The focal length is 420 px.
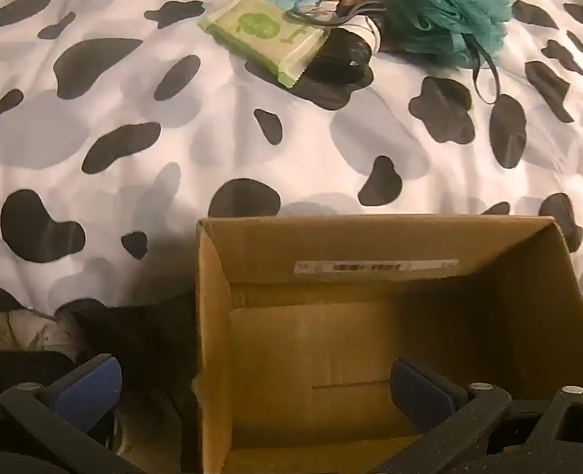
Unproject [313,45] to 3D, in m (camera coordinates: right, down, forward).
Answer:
(0.020, -0.156, 0.318)

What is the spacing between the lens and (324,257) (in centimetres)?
29.2

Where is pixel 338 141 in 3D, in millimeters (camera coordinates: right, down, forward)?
(36, -72, 312)

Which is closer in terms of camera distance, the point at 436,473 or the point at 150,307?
the point at 436,473

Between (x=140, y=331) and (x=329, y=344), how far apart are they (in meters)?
0.171

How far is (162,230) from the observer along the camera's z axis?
0.964ft

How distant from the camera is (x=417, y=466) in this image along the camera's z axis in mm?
64

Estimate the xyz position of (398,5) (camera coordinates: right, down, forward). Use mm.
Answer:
(99, -206, 329)

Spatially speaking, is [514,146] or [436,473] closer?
[436,473]

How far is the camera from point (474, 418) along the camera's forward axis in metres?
0.079

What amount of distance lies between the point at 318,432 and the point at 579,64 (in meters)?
0.524

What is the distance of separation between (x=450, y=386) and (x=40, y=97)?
1.128 ft

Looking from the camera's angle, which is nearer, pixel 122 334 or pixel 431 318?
pixel 122 334

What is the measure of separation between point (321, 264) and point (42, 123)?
240 millimetres

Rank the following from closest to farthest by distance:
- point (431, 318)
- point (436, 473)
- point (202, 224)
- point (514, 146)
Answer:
point (436, 473), point (202, 224), point (514, 146), point (431, 318)

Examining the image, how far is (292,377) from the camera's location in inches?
14.22

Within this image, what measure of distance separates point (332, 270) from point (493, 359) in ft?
0.600

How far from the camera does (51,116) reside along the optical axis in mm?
281

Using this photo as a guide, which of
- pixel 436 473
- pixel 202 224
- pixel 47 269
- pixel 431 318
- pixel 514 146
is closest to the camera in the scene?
pixel 436 473

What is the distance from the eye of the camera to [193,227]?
293mm

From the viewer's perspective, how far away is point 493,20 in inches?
12.25

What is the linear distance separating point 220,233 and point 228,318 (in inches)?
3.69

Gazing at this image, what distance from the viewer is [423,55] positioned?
36.3 centimetres
